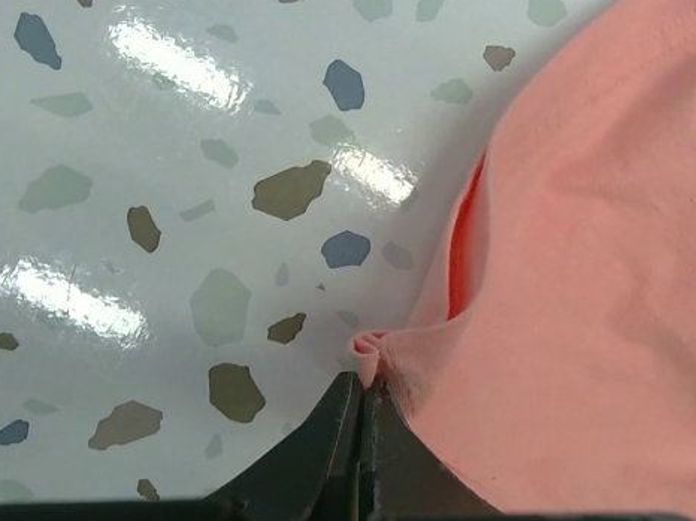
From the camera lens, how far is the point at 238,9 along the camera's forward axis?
0.587ft

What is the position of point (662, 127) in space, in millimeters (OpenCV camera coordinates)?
(106, -45, 189)

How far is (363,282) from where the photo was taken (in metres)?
0.19

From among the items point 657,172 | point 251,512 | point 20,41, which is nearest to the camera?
point 251,512

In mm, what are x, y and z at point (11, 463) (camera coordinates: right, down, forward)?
(-100, 60, 176)

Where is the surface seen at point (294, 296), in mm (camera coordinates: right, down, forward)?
(-17, 12, 187)

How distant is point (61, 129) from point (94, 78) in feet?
0.06

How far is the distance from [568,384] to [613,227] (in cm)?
5.8

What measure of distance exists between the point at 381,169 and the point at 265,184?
37mm

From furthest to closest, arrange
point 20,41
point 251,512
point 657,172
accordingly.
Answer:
point 657,172 > point 20,41 > point 251,512

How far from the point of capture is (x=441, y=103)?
7.50 inches

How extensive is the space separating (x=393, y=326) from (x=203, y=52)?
0.10 metres

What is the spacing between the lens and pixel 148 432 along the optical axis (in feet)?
0.60

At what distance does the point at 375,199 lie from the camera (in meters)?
0.19

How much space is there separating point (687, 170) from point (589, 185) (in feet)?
0.11

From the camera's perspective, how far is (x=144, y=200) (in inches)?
7.01

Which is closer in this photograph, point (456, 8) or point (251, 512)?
point (251, 512)

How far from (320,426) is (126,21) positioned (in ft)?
0.44

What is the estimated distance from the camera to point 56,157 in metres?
0.17

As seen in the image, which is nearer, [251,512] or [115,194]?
[251,512]

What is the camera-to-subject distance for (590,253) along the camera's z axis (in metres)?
0.20

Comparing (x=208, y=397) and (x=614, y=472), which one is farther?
(x=614, y=472)

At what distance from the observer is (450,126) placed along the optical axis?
19.1 cm
